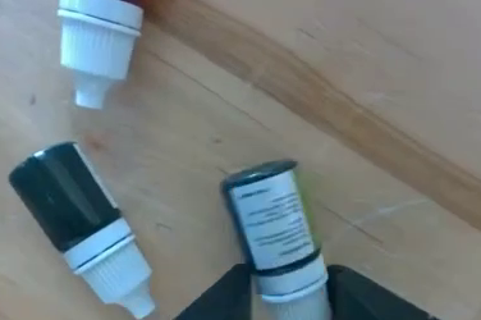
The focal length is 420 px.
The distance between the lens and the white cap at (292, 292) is 4 inches.
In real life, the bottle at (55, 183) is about 2 inches long.
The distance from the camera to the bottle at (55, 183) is 4 inches.
